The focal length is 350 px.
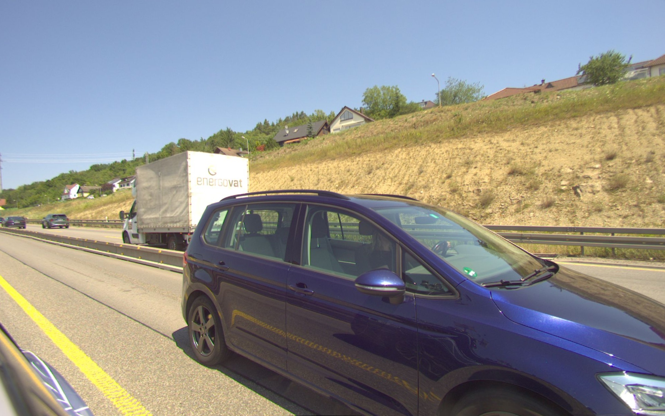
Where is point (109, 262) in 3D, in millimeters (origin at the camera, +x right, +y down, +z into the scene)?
(-6684, 1674, 10631)

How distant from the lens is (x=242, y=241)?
14.6 ft

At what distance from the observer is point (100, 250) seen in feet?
42.2

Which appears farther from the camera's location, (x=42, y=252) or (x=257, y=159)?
(x=42, y=252)

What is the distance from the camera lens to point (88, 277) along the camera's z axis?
8.29 meters

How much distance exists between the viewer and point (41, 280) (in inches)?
313

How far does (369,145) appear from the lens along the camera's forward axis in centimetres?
3014

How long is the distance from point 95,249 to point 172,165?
488 centimetres

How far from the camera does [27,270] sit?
9539 mm

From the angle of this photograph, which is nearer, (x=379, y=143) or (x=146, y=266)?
(x=146, y=266)

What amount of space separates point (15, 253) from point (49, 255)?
7.40ft

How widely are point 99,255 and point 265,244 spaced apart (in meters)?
10.9

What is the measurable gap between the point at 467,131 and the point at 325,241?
76.4ft

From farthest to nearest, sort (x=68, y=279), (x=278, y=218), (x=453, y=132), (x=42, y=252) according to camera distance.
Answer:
(x=453, y=132), (x=42, y=252), (x=68, y=279), (x=278, y=218)

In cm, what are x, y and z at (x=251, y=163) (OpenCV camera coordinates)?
(-255, -142, 1160)

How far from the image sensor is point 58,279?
26.4 feet

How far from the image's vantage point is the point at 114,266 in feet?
32.8

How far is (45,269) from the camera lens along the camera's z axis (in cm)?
955

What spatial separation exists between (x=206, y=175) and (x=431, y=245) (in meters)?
8.43

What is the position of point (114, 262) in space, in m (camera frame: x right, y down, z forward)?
(-6.78, 1.71, 10.99)

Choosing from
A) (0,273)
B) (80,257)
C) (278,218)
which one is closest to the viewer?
(278,218)

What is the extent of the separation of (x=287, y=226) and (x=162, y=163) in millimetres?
10689

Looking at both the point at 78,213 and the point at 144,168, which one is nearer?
the point at 144,168
